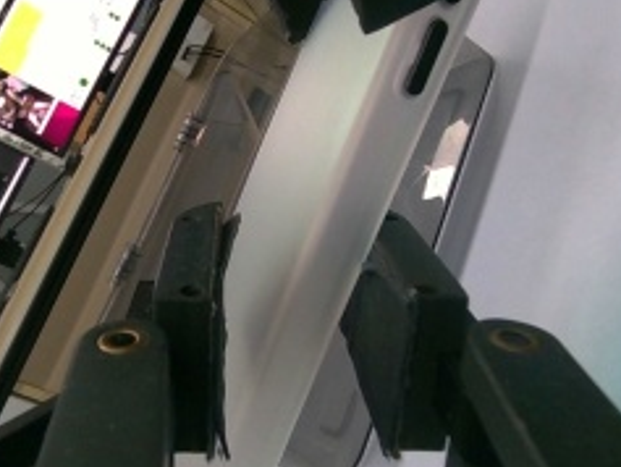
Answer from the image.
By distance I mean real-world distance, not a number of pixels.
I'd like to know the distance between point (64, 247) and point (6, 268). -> 40.1in
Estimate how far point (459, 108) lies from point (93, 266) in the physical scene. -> 50.3in
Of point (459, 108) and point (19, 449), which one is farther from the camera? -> point (459, 108)
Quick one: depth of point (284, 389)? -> 3.3in
